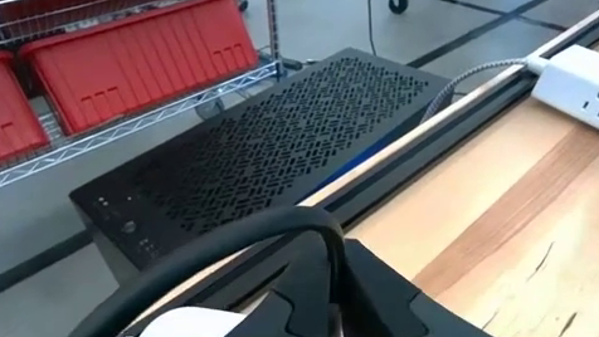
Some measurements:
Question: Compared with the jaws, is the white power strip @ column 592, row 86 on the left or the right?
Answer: right

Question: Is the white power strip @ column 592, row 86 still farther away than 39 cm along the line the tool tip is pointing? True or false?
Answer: false

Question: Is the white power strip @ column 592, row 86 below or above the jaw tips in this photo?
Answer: above

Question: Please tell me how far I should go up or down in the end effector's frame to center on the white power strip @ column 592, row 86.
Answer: 2.4 cm up

